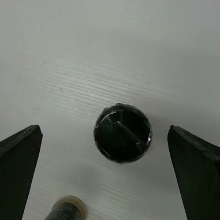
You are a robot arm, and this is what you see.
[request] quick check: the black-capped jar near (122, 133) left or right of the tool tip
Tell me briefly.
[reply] Aligning the TCP with the black-capped jar near (122, 133) requires a shift to the right.
